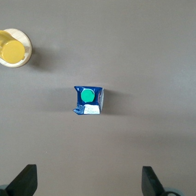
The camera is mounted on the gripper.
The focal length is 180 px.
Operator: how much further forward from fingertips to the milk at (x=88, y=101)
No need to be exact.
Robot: 27 centimeters
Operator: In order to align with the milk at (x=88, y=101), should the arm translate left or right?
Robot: left
